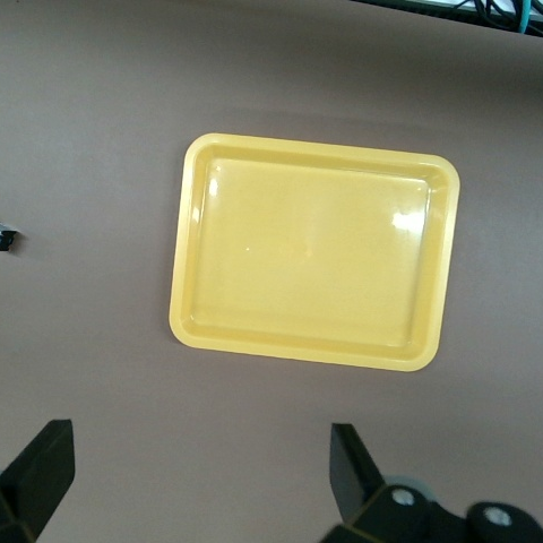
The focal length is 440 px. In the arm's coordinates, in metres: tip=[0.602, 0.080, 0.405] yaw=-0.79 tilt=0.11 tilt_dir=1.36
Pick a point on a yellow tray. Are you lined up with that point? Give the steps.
Yellow tray: at (316, 252)
Going straight down, the gripper lands at: (242, 311)
Gap right in the picture ≈ 0.095 m
Gap up in the picture ≈ 0.075 m
Picture right, in the arm's axes = (cos(yaw), sin(yaw)) = (cos(-0.79), sin(-0.79)) = (0.704, -0.710)
Picture up, in the arm's axes = (-sin(yaw), cos(yaw)) = (0.710, 0.704)
Move = gap right × picture right + gap up × picture up = 0.095 × (0.704, -0.710) + 0.075 × (0.710, 0.704) = (0.120, -0.015) m
New position = tip + move = (0.602, 0.080) + (0.120, -0.015) = (0.722, 0.065) m
Distance to move = √(0.120² + (-0.015)²) = 0.121 m
Lined up (within 0.02 m)? 0.121 ≥ 0.02, so no
